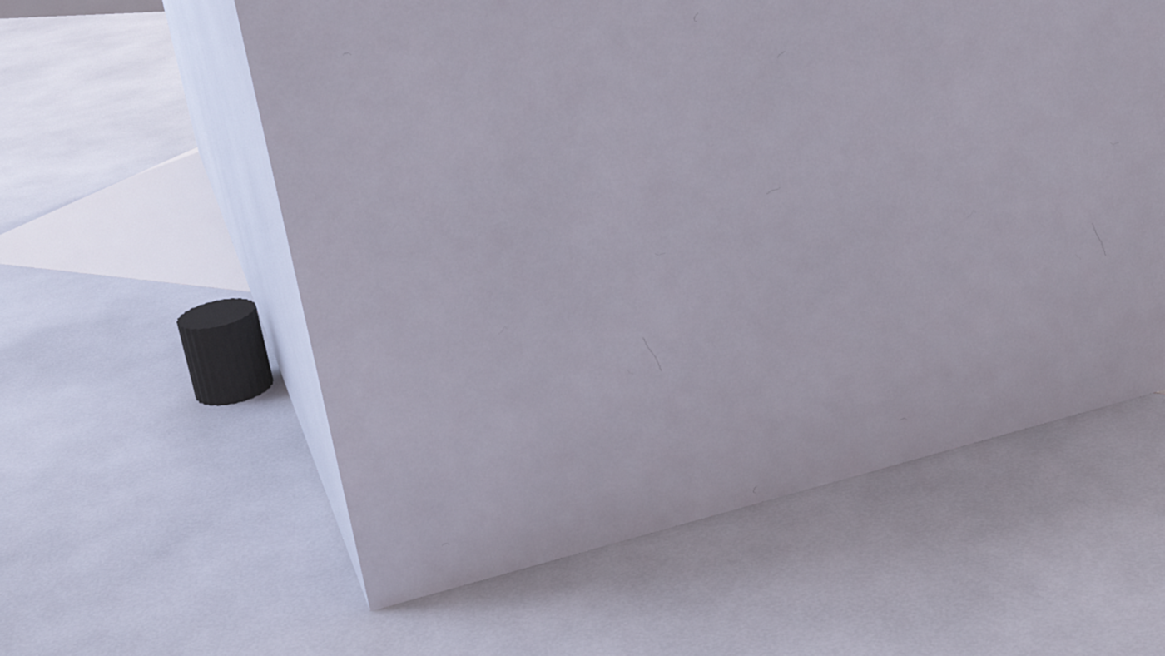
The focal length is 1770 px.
the cap at (x=225, y=351) depth value	18 inches.
point (x=1034, y=330) range from camera	15 inches.
lens-to-point (x=746, y=628) distance	13 inches.
sensor-to-point (x=453, y=364) distance	14 inches.
point (x=867, y=73) depth estimate	14 inches.
